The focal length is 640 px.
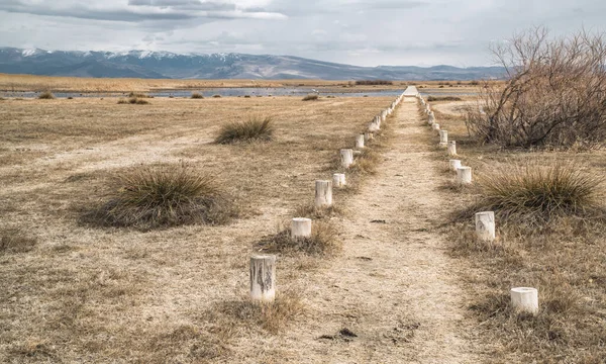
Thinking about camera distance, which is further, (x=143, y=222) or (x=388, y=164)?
(x=388, y=164)

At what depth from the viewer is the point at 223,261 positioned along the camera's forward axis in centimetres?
701

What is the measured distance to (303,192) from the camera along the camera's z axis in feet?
36.5

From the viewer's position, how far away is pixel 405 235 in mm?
8234

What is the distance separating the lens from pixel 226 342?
190 inches

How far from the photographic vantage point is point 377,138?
66.4 feet

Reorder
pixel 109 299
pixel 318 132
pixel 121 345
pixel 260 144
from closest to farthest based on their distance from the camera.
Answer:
pixel 121 345 → pixel 109 299 → pixel 260 144 → pixel 318 132

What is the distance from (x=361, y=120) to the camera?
28.1 m

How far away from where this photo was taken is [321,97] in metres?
57.9

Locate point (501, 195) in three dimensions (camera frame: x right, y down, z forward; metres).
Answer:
(2.63, 0.18, 8.50)

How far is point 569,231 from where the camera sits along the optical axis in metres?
7.63

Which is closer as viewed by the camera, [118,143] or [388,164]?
[388,164]

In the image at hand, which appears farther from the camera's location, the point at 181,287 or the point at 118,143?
the point at 118,143

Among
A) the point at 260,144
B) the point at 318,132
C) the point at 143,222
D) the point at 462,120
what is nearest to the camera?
the point at 143,222

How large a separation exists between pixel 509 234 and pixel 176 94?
65692 millimetres

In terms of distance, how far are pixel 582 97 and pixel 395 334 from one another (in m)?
13.0

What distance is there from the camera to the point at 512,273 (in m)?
6.36

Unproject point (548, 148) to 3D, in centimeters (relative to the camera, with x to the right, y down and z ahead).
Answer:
(604, -83, 1577)

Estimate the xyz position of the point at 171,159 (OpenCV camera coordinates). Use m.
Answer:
(-3.25, -0.56, 15.82)

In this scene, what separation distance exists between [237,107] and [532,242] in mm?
32105

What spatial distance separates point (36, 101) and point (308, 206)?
34.7m

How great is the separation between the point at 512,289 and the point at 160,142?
1595 cm

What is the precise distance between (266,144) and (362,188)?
24.8 feet
